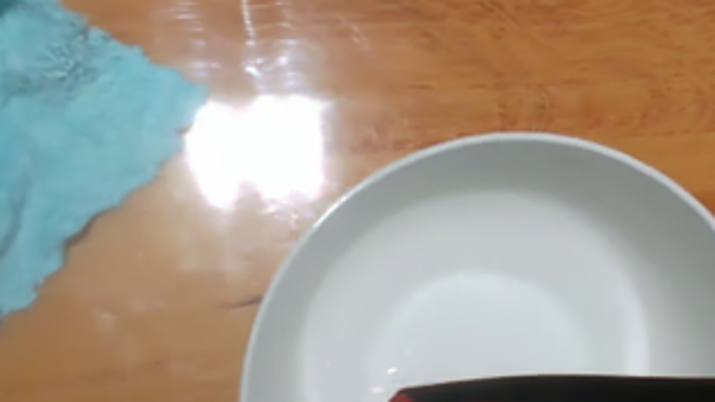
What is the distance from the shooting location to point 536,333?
1.372 ft

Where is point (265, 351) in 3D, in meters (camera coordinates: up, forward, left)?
(-0.050, 0.352, 0.031)

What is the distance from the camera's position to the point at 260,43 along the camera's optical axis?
1.412ft

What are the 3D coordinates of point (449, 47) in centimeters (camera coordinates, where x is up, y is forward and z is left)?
(6.2, 43.7, -3.8)

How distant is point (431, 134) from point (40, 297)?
0.167 metres

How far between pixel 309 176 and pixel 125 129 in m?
0.074

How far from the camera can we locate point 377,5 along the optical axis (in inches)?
17.15

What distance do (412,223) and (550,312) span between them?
0.071m

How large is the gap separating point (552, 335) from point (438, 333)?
1.84 inches

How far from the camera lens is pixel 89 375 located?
0.414m

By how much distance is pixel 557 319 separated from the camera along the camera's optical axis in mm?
418

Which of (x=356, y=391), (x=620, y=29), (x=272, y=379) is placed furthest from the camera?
(x=620, y=29)

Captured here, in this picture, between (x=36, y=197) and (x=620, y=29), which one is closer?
(x=36, y=197)

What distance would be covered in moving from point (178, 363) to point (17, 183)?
92 millimetres

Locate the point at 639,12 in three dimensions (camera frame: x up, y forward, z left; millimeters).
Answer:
(78, 444, -118)

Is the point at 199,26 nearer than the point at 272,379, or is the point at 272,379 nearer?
the point at 272,379

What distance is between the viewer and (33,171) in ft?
1.359

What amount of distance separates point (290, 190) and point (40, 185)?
0.096 meters

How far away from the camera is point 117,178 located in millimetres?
419

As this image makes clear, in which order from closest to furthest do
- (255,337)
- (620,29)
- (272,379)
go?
1. (255,337)
2. (272,379)
3. (620,29)

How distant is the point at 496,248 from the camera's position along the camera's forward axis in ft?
1.351

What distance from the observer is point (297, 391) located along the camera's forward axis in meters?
0.391

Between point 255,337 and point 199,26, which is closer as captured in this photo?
point 255,337
